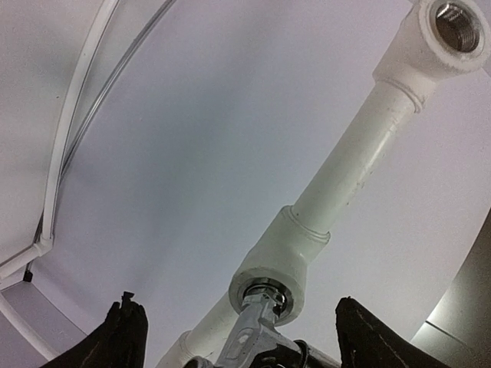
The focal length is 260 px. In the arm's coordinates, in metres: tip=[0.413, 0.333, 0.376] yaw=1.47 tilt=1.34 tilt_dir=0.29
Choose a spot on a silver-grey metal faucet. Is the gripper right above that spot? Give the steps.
Silver-grey metal faucet: at (257, 326)
Where the gripper would land: (245, 316)
Error right in the image ≈ 0.000 m
Error up in the image ≈ 0.002 m
Image right, in the arm's axes = (cos(yaw), sin(yaw)) = (cos(1.47), sin(1.47)) = (0.101, 0.995)
Image up, in the arm's axes = (-sin(yaw), cos(yaw)) = (-0.995, 0.101)
Move = error right · image right + error up · image up = 0.000 · (0.101, 0.995) + 0.002 · (-0.995, 0.101) = (-0.002, 0.000) m
New position = tip + move = (0.413, 0.333) + (-0.002, 0.000) = (0.411, 0.333) m
Distance to move = √((-0.002)² + 0.000²) = 0.002 m
Lined up (within 0.02 m)? 0.002 < 0.02, so yes
